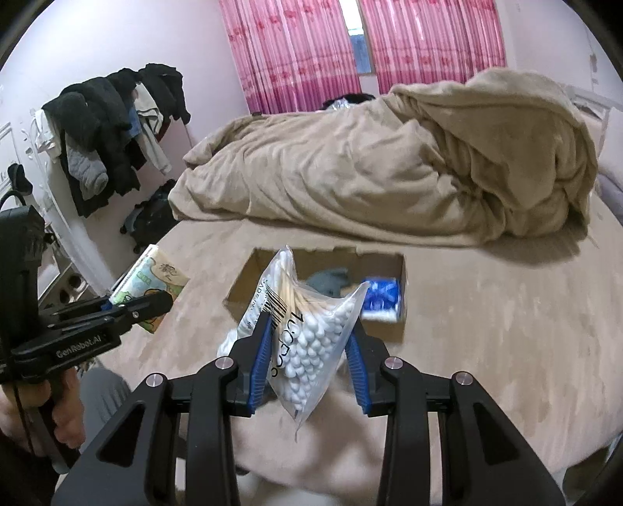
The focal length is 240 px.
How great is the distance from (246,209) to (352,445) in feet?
1.89

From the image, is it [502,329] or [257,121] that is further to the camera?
[257,121]

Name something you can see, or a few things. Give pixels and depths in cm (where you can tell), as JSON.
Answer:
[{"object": "white sock", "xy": [227, 342]}, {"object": "blue packet", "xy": [379, 297], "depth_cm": 33.3}, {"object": "box", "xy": [401, 311], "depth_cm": 27.4}, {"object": "rack", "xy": [109, 128]}]

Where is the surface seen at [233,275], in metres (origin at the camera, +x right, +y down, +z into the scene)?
(-0.153, 0.042, 0.477)

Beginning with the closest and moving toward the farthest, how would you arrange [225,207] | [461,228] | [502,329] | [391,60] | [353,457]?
[353,457], [502,329], [461,228], [225,207], [391,60]

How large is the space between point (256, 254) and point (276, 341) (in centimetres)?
30.7

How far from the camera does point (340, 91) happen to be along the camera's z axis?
2145 millimetres

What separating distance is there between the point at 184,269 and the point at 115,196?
141.3 centimetres

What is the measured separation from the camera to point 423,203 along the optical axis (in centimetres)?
39.7

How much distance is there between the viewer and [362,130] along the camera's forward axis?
0.53m

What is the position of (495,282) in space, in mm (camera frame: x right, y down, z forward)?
(333, 49, 330)

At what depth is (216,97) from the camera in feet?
6.68

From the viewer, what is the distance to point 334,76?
6.715 ft

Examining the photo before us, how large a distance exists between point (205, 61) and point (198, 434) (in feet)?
9.52

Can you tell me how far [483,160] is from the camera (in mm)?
333

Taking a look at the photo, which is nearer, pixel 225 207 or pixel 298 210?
pixel 298 210

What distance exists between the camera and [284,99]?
2.37m

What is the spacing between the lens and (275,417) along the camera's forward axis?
255 millimetres
